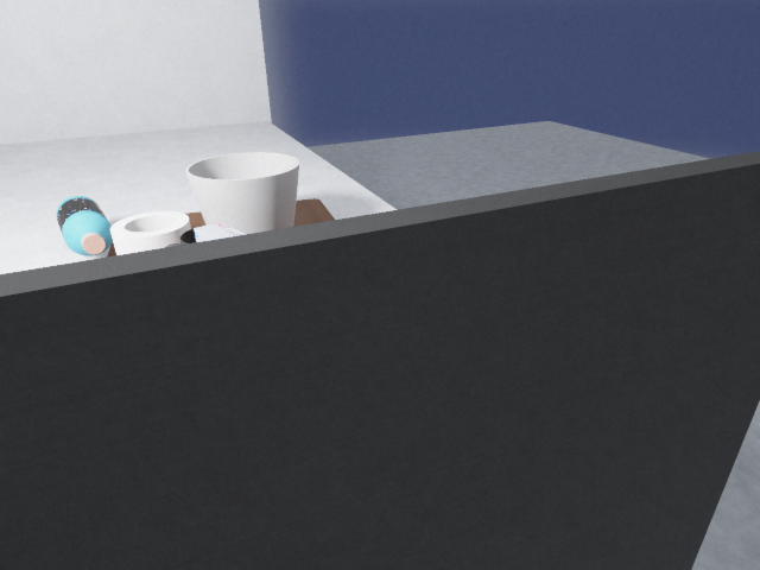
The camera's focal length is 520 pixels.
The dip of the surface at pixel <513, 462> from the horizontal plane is 90 deg.
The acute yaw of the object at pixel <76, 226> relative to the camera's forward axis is 34 deg.
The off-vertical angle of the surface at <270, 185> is 9 deg.
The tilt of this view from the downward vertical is 63 deg.
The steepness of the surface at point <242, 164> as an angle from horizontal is 81 deg.
